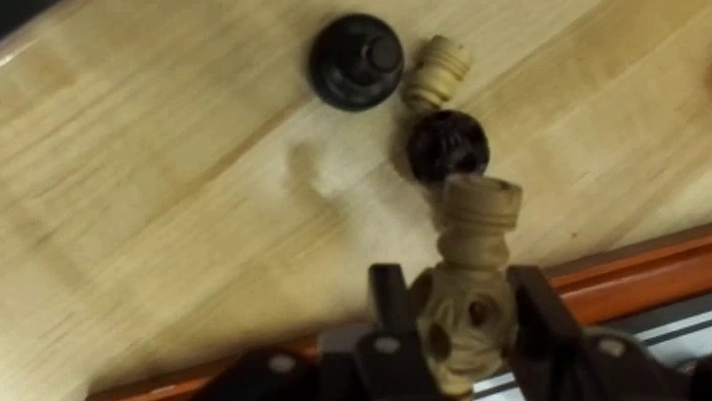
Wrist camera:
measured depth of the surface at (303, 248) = 9.3 inches.
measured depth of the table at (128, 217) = 8.7 inches.
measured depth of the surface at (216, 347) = 9.1 inches.
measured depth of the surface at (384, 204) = 9.5 inches.
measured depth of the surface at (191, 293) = 9.0 inches.
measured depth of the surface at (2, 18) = 37.6 inches.
